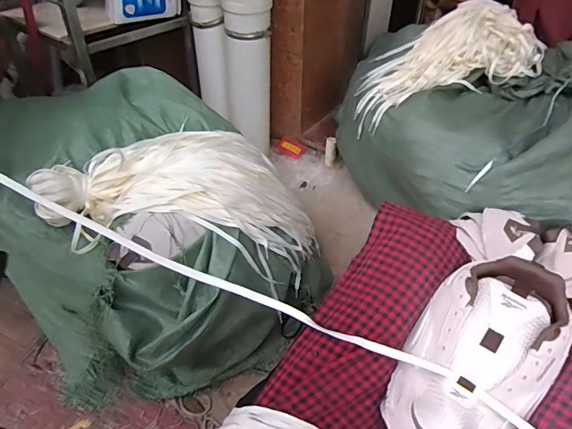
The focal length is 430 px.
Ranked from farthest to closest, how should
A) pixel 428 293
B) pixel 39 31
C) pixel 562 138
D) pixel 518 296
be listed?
pixel 39 31
pixel 562 138
pixel 428 293
pixel 518 296

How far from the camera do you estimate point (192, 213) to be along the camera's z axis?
67.2cm

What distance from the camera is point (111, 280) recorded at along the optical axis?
63.4cm

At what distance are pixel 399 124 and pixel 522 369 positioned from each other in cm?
58.2

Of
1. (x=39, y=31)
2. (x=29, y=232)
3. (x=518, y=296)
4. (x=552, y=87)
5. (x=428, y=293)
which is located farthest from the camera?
(x=39, y=31)

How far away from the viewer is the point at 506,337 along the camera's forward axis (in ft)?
1.335

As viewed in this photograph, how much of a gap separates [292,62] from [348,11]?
0.764ft

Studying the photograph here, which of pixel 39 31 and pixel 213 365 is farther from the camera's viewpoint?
pixel 39 31

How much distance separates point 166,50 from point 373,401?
3.498 feet

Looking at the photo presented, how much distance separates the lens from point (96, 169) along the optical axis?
71.8cm

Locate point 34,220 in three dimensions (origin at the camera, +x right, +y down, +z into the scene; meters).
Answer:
(-0.410, 0.011, 0.697)

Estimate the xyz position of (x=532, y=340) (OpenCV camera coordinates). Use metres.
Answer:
(0.227, 0.117, 0.402)

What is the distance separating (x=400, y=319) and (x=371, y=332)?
34 millimetres

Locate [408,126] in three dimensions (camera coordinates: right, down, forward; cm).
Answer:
(23.9, -17.3, 86.0)

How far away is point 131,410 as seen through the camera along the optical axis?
830mm

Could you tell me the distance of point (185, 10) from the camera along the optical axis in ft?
3.710

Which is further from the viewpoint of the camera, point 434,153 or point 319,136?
point 319,136

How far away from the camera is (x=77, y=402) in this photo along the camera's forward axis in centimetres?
82.7

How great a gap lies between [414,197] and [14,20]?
3.595 feet

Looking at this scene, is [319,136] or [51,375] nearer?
[51,375]

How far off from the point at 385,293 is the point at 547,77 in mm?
717

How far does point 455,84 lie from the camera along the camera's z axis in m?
0.908

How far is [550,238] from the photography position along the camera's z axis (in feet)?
2.442
